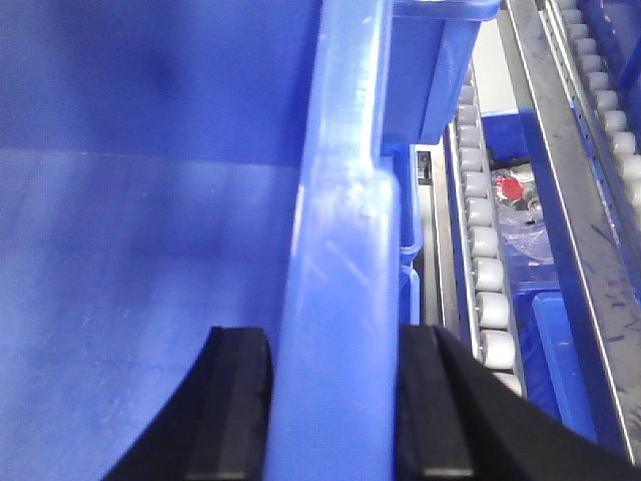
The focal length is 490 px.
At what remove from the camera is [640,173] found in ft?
1.570

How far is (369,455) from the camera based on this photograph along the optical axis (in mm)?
83

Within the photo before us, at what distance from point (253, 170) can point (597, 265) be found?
294 millimetres

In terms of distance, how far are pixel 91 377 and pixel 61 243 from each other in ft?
0.271

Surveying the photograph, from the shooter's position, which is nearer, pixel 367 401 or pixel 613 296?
pixel 367 401

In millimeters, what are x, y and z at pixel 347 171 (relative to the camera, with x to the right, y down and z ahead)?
(6, -12, 110)

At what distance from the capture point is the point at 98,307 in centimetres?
27.0

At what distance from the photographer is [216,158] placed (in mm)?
306

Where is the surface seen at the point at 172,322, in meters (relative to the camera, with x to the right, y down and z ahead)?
(-0.079, 0.052, 0.266)

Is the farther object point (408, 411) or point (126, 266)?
point (126, 266)

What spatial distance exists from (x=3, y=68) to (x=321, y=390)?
20.2cm

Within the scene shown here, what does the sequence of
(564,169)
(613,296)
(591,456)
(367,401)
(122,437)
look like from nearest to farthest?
(591,456)
(367,401)
(122,437)
(613,296)
(564,169)

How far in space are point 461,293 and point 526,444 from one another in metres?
0.408

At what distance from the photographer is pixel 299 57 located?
0.248 m

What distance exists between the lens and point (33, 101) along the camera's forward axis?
0.892 feet

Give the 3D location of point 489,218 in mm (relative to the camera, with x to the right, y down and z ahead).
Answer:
(172, -5, 506)

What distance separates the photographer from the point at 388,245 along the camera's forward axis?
10.1 centimetres

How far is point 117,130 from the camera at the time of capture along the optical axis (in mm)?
289

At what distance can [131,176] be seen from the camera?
1.005ft

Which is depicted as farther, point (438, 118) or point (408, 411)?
point (438, 118)

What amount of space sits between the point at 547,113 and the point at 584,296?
22.7 centimetres

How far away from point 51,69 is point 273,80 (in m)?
0.111

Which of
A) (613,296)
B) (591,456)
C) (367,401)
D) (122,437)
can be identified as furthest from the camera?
(613,296)
